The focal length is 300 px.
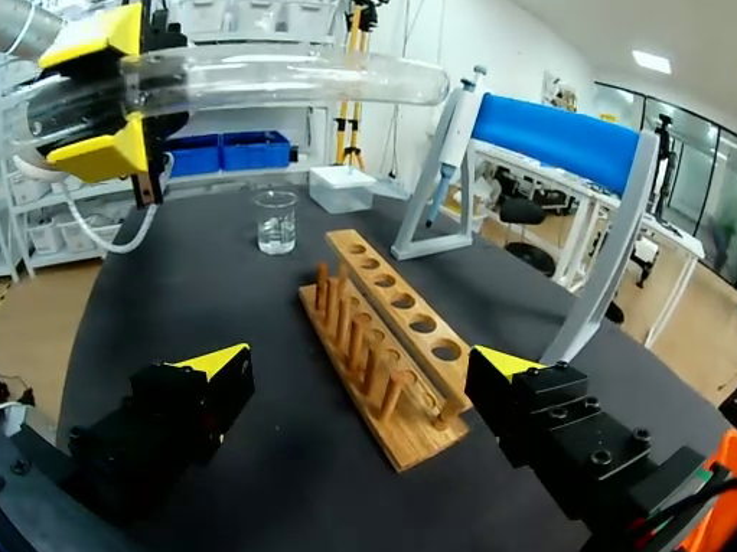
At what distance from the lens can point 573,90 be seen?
11.092 ft

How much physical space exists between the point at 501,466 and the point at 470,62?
342.9 centimetres

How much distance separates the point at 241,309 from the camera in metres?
0.34

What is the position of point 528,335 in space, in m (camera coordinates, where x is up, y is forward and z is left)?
(-0.079, 0.345, -0.202)

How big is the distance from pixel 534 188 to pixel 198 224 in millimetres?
3215

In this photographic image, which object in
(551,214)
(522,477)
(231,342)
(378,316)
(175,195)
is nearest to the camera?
(522,477)

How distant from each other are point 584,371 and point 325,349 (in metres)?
0.31

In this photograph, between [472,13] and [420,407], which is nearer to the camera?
[420,407]

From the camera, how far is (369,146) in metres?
2.50

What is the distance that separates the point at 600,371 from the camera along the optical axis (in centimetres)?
28.5

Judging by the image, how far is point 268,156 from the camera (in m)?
1.61

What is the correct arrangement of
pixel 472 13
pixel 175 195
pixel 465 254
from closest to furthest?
pixel 465 254, pixel 175 195, pixel 472 13

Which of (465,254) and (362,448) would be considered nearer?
(362,448)

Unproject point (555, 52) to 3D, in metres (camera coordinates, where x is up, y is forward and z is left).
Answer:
(3.127, 2.875, -2.784)

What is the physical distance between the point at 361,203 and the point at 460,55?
2.87 meters

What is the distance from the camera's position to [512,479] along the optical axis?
191 millimetres

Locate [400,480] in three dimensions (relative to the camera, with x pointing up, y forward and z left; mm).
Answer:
(-160, 196, -25)

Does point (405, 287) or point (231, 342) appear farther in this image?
point (231, 342)

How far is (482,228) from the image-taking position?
8.433 ft

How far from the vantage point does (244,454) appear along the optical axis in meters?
0.20

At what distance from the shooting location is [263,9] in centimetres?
115.4

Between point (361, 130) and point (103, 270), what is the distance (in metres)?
2.41

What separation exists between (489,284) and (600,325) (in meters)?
0.20
